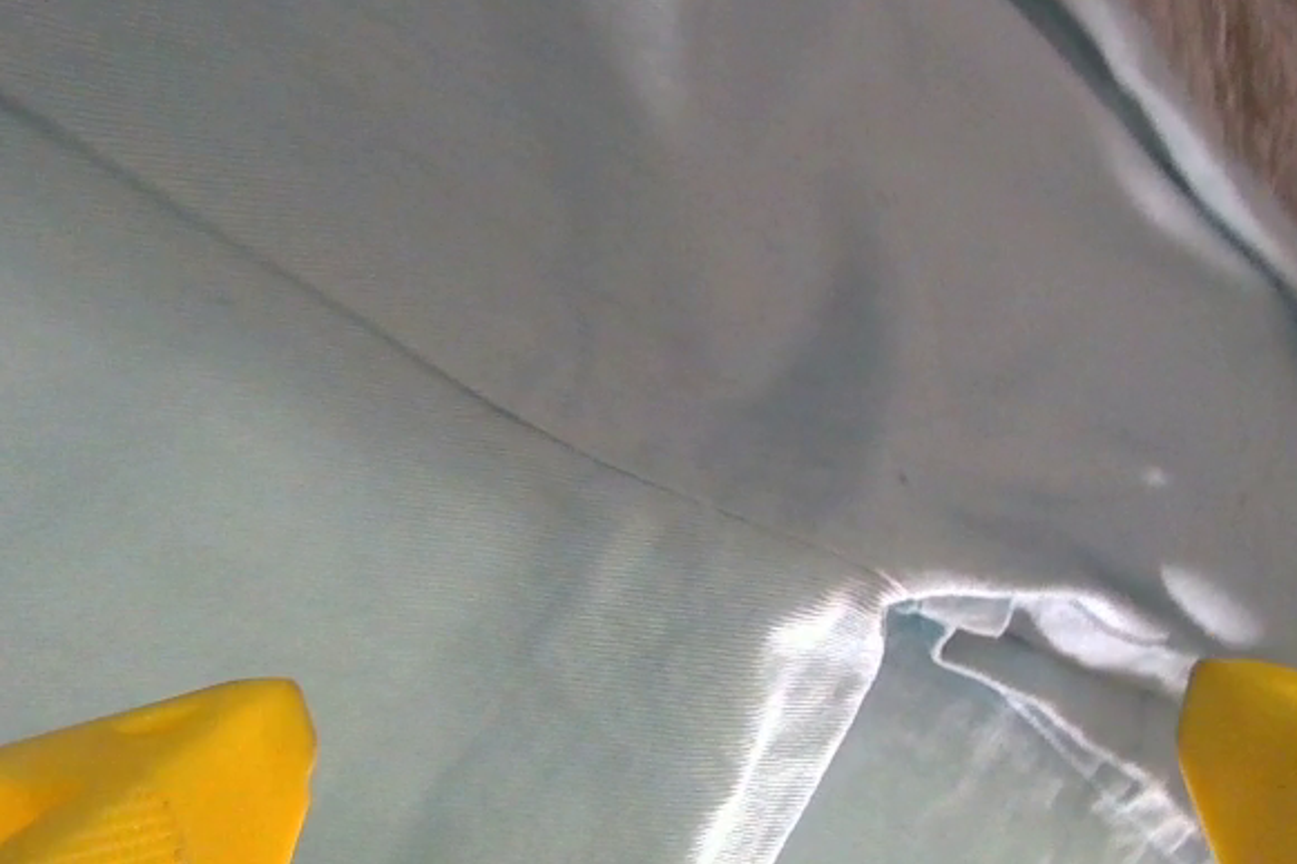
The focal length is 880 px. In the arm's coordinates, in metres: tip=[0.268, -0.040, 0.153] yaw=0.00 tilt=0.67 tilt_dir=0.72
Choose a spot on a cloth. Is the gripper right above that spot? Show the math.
Cloth: pixel (737, 755)
Going straight down, the gripper lands at: (448, 520)
Offset right in the picture ≈ 0.069 m
Offset up in the picture ≈ -0.065 m
Picture right, in the arm's axes = (cos(yaw), sin(yaw)) = (cos(0.00), sin(0.00)) = (1.000, 0.000)
Picture up, in the arm's axes = (-sin(yaw), cos(yaw)) = (0.000, 1.000)
Move = offset right · picture right + offset up · picture up = 0.069 · (1.000, 0.000) + (-0.065) · (0.000, 1.000) = (0.069, -0.065) m
Goal = tip + move = (0.268, -0.040) + (0.069, -0.065) = (0.337, -0.105) m
Length of the move = √(0.069² + (-0.065)²) = 0.095 m
Lined up (within 0.02 m)? 0.095 ≥ 0.02, so no
